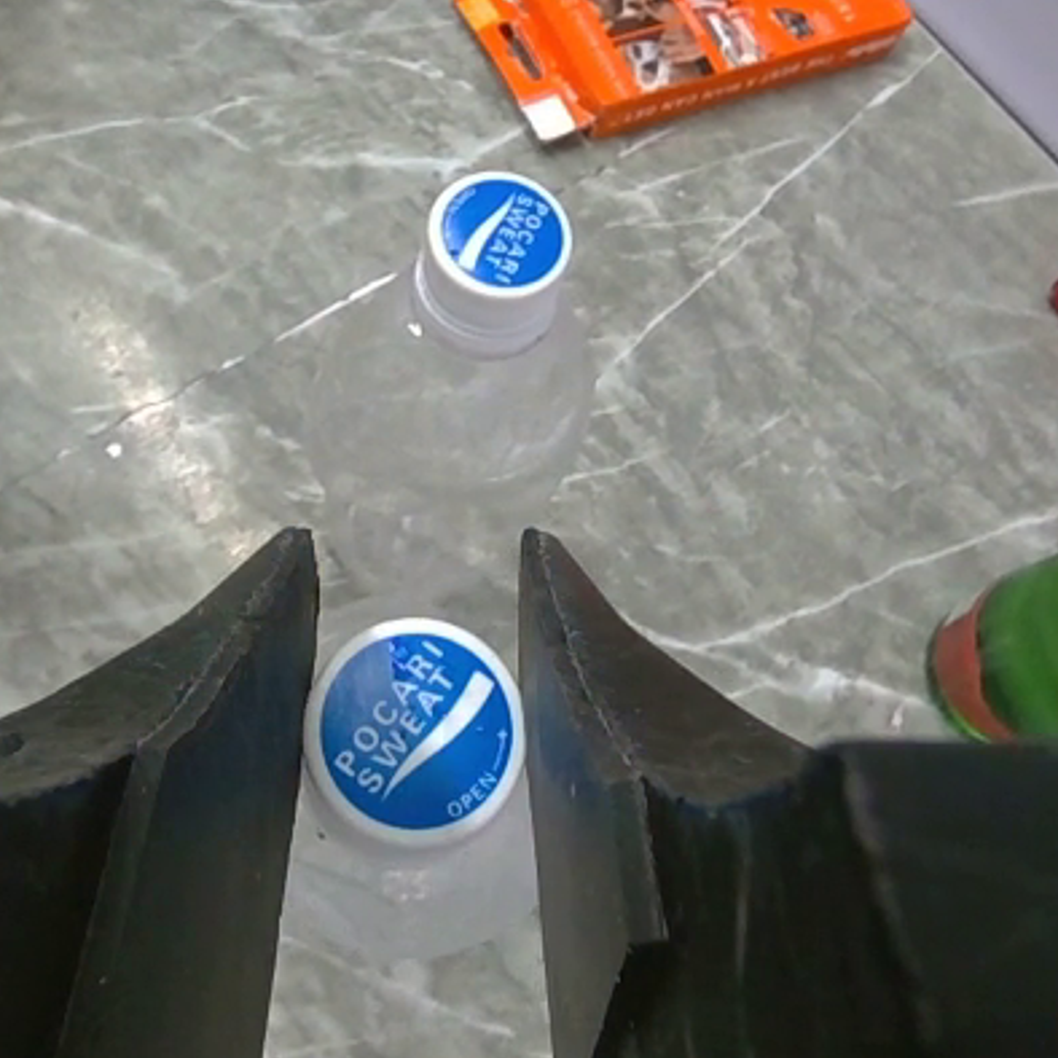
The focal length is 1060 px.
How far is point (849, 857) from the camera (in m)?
0.032
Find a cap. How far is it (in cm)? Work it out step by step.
Position in the image: (412, 742)
Edge pixels: (413, 618), (413, 847)
Size in pixels = 847 − 618 = 229 px
Real size ≈ 2.7 cm
Distance from the camera = focal length × real size ÷ size in pixels = 1060 × 2.7 ÷ 229 = 12.5 cm
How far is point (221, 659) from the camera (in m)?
0.095
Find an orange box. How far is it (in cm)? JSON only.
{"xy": [632, 22], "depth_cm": 48.1}
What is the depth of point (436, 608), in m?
0.392
